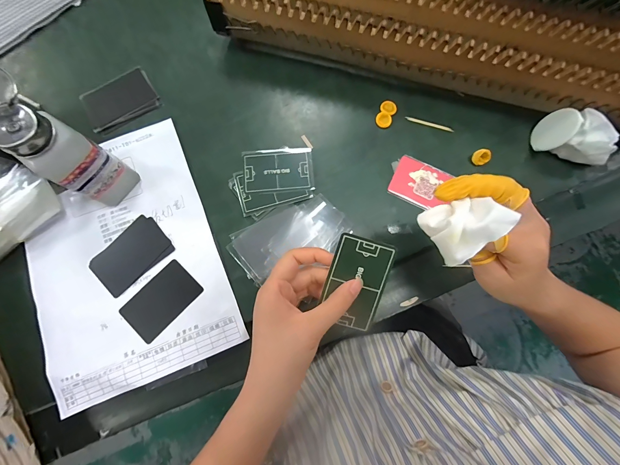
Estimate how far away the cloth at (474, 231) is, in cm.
19.9
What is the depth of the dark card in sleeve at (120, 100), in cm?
37.2
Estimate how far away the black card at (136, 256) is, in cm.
33.2
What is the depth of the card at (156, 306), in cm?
32.0
